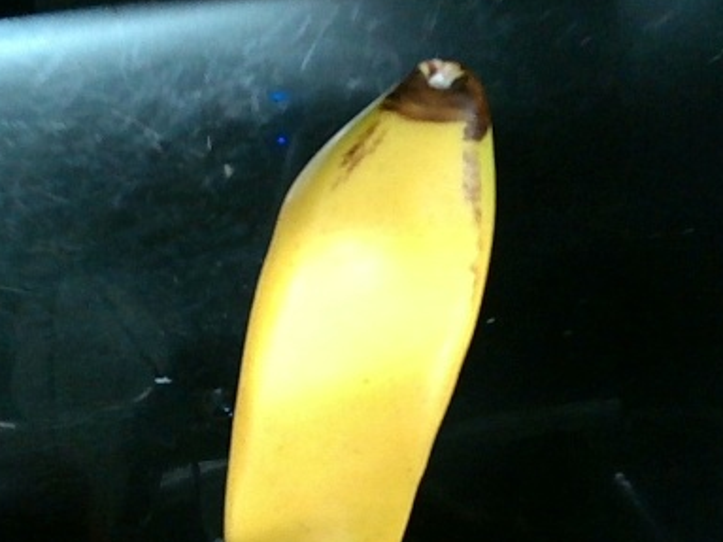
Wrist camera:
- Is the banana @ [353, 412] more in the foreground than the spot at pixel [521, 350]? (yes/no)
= yes
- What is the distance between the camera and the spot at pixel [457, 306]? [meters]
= 0.115
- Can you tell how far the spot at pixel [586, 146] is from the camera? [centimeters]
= 18.7
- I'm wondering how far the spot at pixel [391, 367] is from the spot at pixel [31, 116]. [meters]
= 0.112
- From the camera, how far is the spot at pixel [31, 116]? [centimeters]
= 17.3
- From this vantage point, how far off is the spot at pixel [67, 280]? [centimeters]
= 18.4
